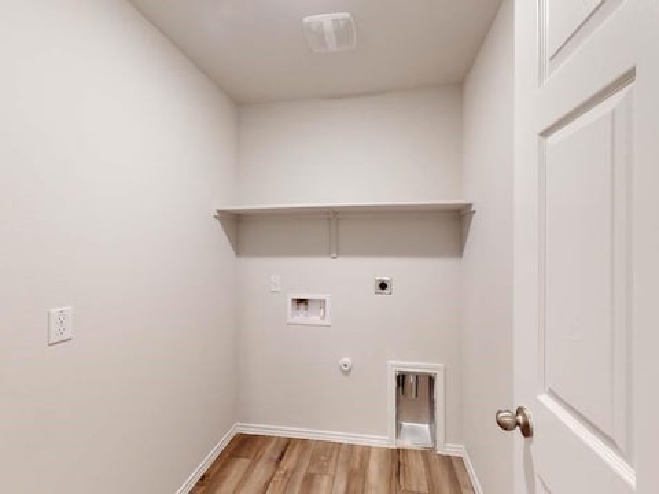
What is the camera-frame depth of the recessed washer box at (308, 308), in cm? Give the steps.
Edges: (287, 311), (329, 311)
True size parallel to the image plane ≈ 29.1 cm
Apparent size = 329 - 287 = 42 px
Focal length ≈ 350 px
Distance = focal length · true size / apparent size = 350 · 29.1 / 42 = 242.5 cm
